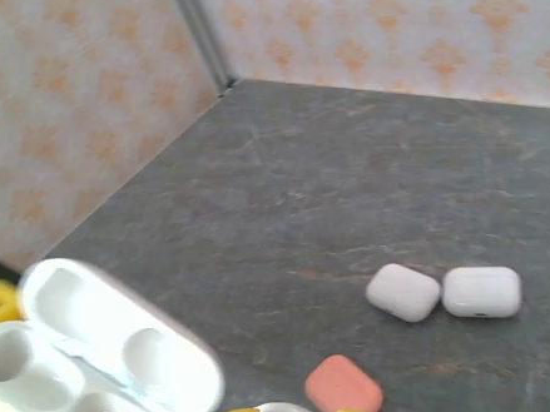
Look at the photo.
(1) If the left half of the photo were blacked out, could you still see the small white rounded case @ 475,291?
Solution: yes
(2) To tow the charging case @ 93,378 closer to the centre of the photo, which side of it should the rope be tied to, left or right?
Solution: right
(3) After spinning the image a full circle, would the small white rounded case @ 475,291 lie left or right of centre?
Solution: right
